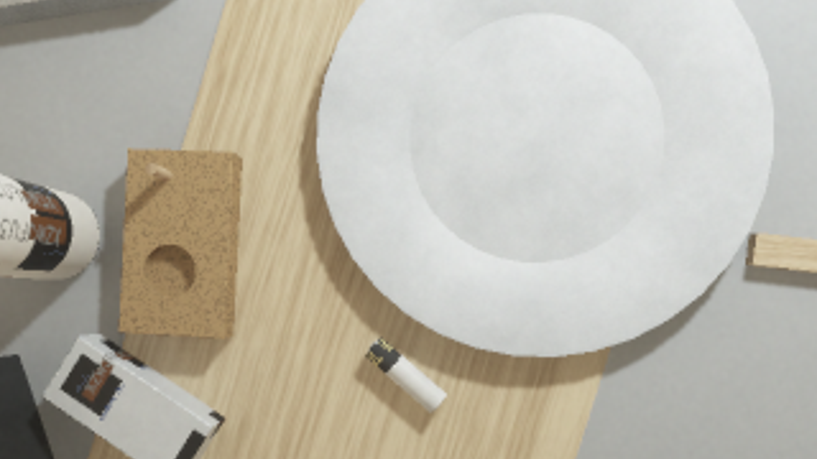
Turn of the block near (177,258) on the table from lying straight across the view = 87°
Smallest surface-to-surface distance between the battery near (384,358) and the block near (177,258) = 80 mm
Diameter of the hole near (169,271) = 31 mm
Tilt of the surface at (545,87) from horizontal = 0°
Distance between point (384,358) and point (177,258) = 134 mm
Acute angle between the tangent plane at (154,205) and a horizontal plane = 0°
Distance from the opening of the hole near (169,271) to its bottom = 9 mm
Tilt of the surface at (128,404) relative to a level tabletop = 0°
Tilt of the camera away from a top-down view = 5°
